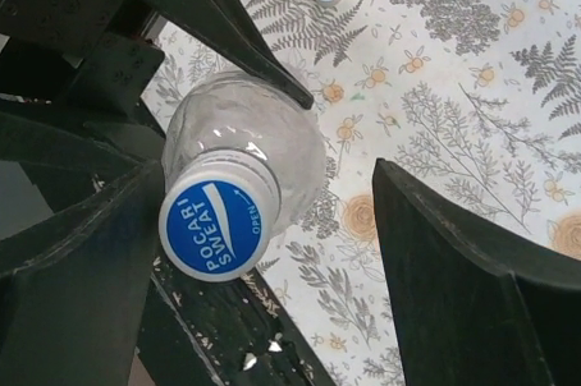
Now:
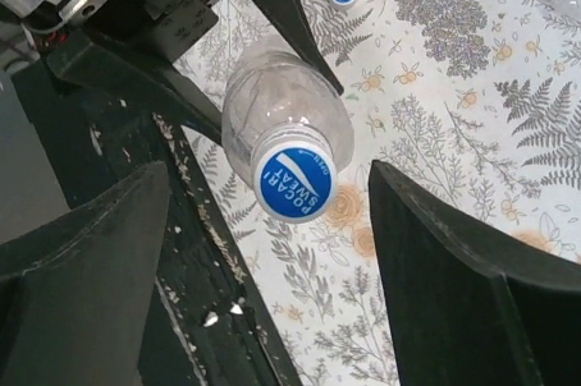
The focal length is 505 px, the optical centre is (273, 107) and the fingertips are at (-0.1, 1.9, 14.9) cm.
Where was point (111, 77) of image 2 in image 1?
[22, 142]
